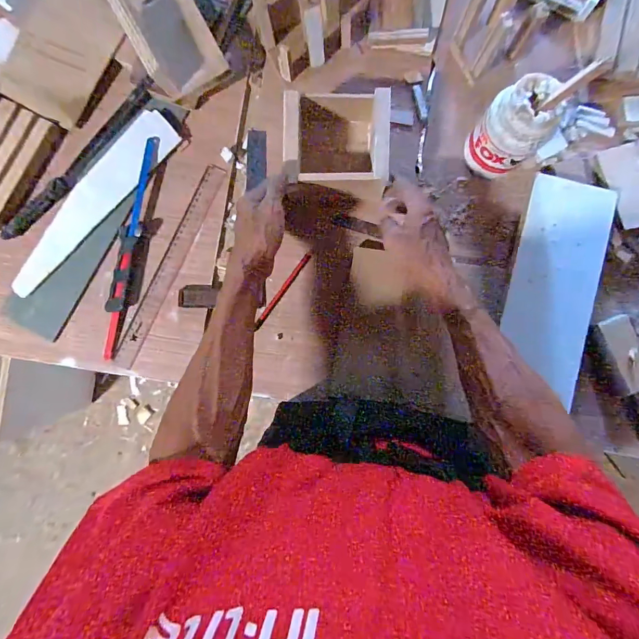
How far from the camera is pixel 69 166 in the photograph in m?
0.545

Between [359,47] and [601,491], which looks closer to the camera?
[601,491]

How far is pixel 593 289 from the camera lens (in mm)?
480

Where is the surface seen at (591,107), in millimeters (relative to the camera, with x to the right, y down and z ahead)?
(386, -301, 509)

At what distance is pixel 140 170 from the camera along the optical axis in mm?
535

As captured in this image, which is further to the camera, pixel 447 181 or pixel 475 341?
pixel 447 181

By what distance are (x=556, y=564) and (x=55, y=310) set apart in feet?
2.042

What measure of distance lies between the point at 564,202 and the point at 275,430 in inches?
19.02

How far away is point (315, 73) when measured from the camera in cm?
52.6

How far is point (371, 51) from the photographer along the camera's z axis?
51.8 centimetres

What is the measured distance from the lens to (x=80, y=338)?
558 millimetres

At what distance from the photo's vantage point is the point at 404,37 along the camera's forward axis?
1.678 ft

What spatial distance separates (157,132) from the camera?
530mm

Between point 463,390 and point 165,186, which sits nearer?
point 463,390

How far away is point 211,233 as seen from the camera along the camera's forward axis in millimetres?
550

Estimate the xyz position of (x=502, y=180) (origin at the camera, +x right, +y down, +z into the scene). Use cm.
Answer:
(25.4, -19.3, 51.1)

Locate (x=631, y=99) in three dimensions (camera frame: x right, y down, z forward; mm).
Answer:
(444, -312, 506)

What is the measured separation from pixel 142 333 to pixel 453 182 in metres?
0.482

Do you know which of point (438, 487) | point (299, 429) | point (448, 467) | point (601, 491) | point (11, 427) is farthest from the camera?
point (11, 427)

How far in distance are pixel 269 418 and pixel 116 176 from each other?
1.288 feet

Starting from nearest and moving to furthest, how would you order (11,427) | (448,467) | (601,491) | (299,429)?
(601,491), (448,467), (299,429), (11,427)

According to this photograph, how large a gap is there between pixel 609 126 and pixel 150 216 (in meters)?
0.655

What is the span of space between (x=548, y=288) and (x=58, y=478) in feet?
5.175
